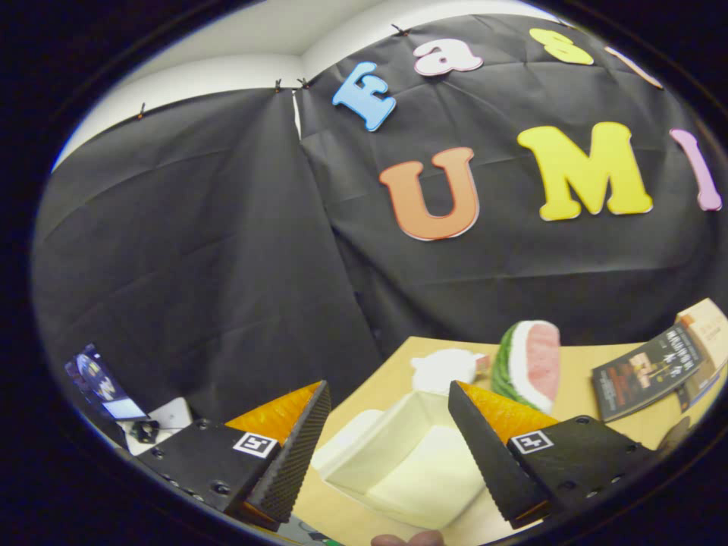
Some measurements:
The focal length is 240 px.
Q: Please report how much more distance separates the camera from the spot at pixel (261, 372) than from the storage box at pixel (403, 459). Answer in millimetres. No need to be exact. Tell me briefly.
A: Around 493 millimetres deeper.
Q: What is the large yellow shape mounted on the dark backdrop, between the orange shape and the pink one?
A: The letter M
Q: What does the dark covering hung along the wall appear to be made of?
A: Black fabric
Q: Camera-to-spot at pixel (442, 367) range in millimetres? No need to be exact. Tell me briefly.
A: Roughly 477 millimetres.
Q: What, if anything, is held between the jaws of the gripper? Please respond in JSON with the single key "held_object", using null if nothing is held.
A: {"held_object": null}
